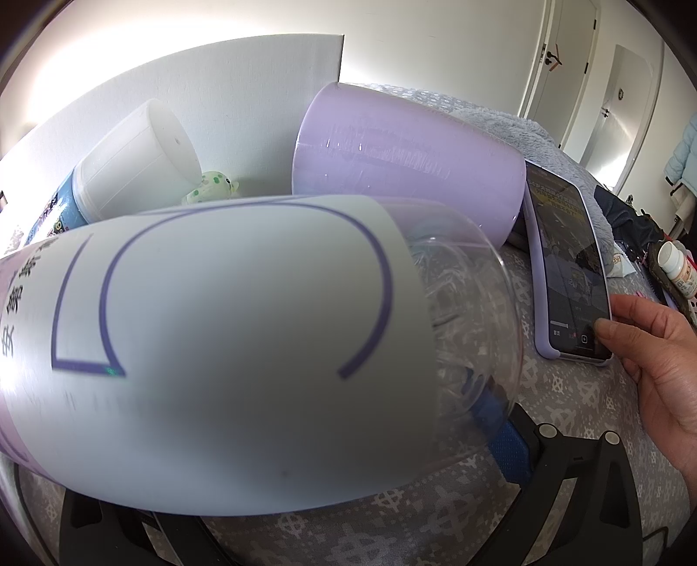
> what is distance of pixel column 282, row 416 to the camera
Looks like 4.5 centimetres.
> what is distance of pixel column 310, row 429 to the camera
Looks like 4.6 centimetres.
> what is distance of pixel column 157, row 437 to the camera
Looks like 3.9 centimetres.
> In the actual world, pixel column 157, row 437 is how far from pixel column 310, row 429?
It comes to 3.2 centimetres.
